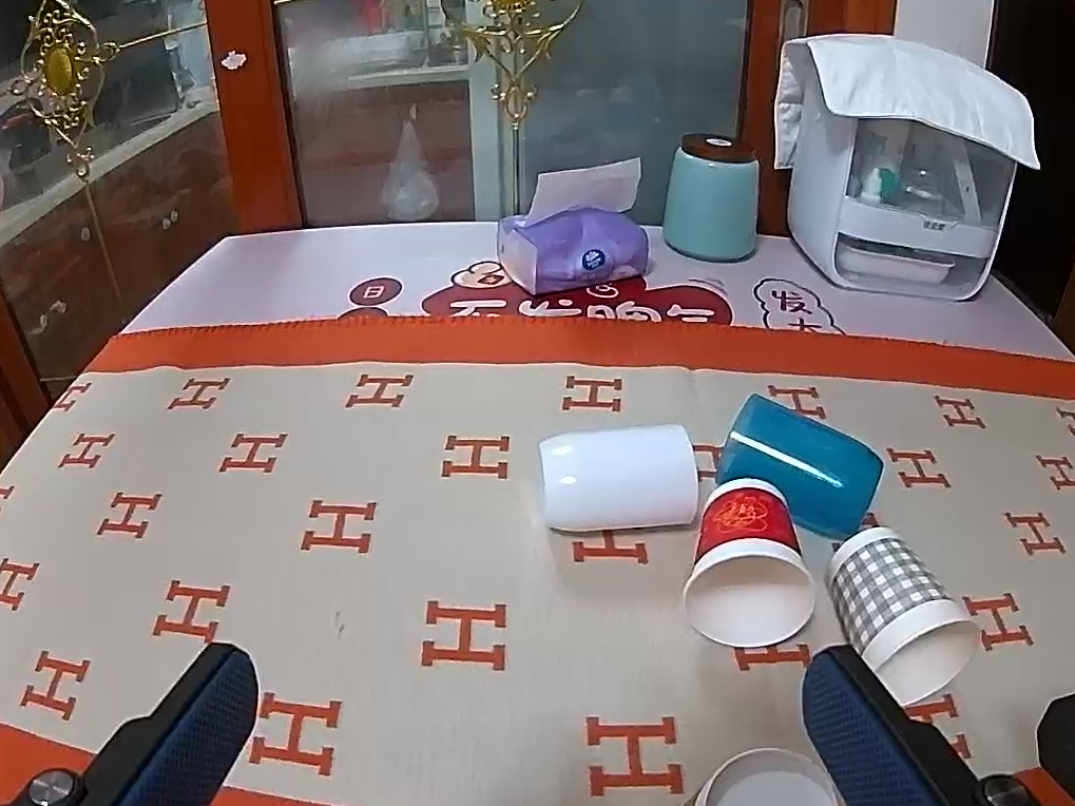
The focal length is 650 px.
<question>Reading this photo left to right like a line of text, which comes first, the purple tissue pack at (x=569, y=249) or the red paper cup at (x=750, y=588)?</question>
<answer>the purple tissue pack</answer>
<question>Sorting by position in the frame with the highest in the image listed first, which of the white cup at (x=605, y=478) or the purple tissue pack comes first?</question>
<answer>the purple tissue pack</answer>
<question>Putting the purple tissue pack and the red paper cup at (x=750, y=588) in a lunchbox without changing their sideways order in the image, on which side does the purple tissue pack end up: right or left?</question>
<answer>left</answer>
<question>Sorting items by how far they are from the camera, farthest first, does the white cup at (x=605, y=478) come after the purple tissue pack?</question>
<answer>yes</answer>
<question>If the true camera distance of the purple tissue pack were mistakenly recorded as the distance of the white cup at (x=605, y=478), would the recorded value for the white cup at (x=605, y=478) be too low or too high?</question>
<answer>too high</answer>
